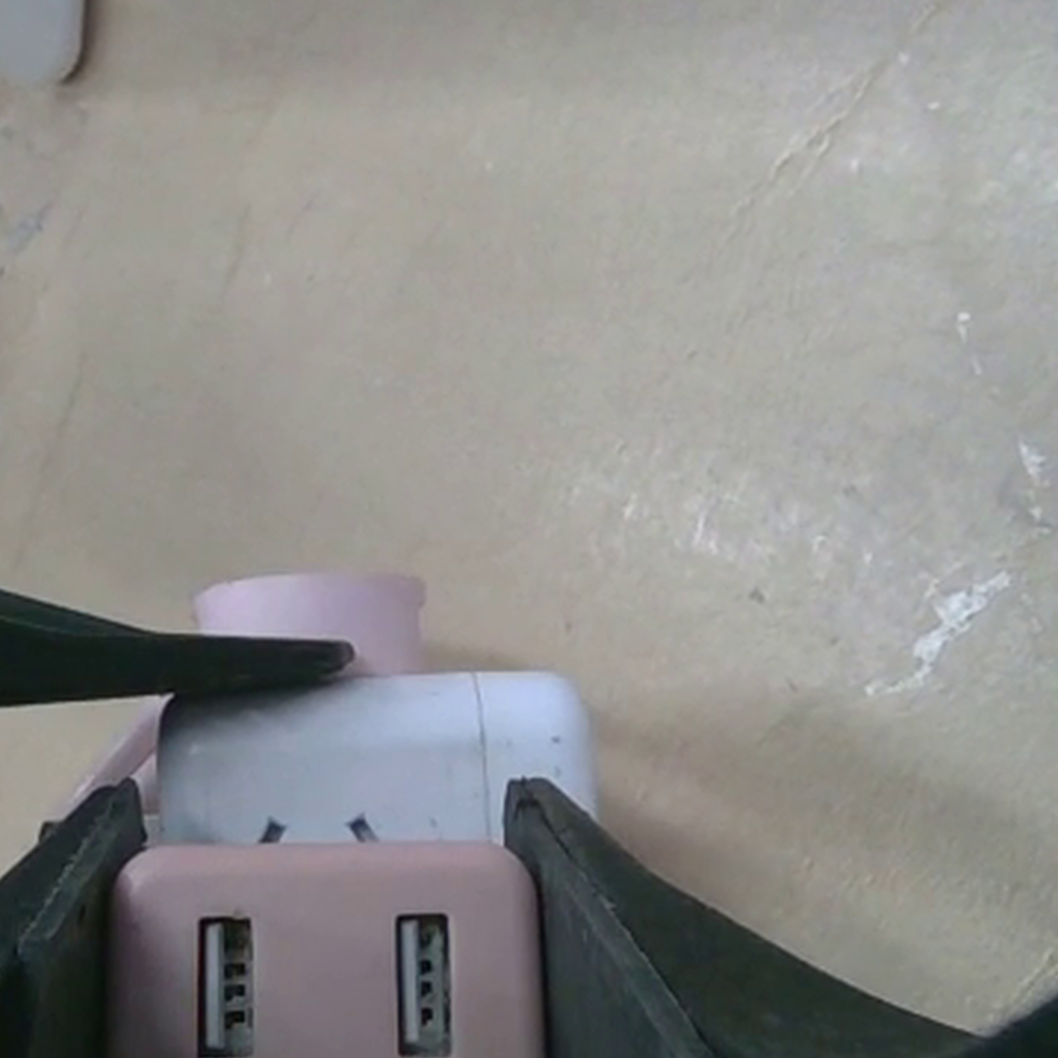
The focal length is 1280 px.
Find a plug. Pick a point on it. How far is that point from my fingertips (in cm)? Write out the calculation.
Where the fingertips would meet: pixel (328, 784), depth ≈ 14.8 cm
Plug: pixel (325, 994), depth ≈ 11.0 cm
Forward = object depth - fingertip depth = 11.0 - 14.8 = -3.8 cm
Right of the fingertips ≈ 0.0 cm
Down from the fingertips ≈ 1.1 cm
Distance = sqrt(forward^2 + right^2 + down^2) = sqrt((-3.8)^2 + 0.0^2 + 1.1^2) = 4.0 cm
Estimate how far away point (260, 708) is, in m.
0.170
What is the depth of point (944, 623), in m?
0.217
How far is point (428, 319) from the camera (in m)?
0.310
